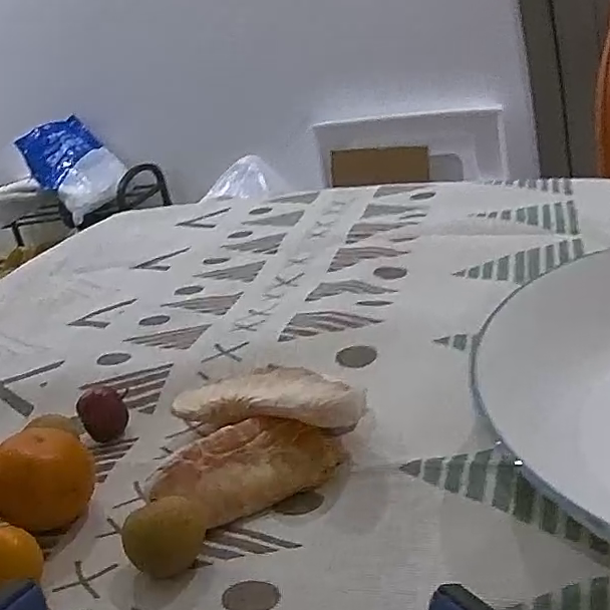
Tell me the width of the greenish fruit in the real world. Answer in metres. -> 0.028m
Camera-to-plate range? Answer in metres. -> 0.274m
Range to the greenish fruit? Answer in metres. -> 0.242m
